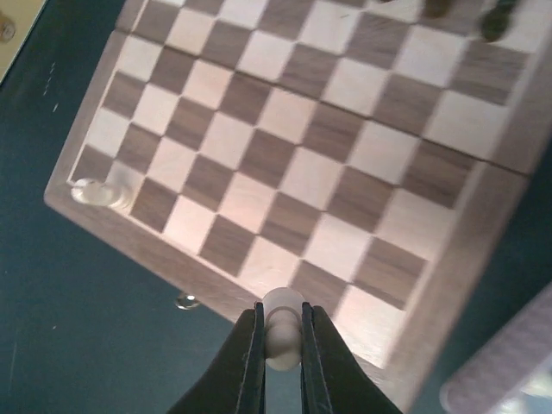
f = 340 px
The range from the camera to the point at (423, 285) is 18 centimeters.
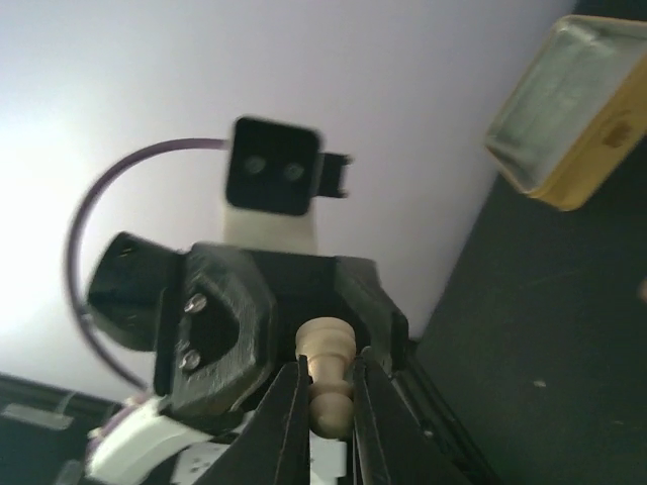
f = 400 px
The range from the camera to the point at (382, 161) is 66 centimeters.
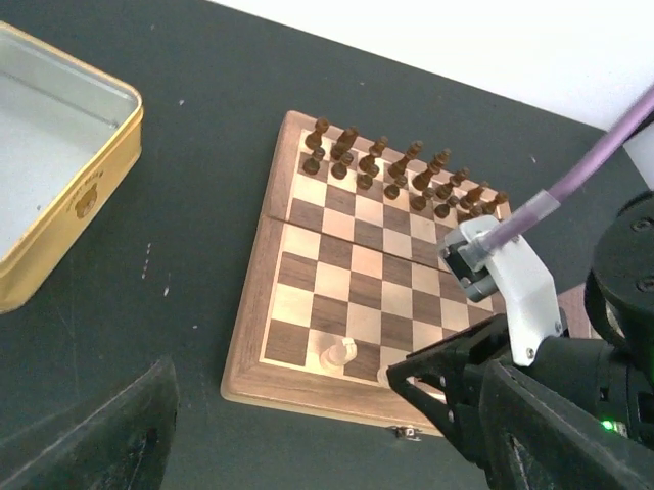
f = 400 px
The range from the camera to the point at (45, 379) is 24 centimeters.
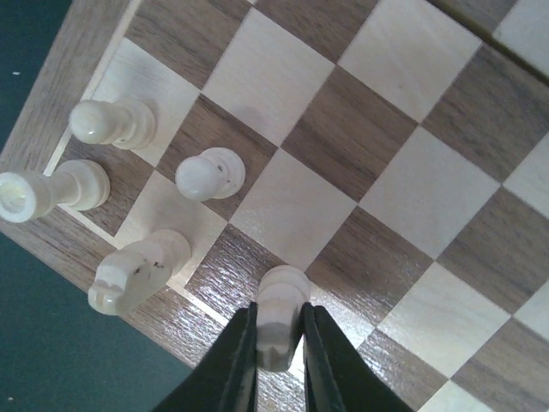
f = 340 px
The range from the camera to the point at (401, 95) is 10 centimeters.
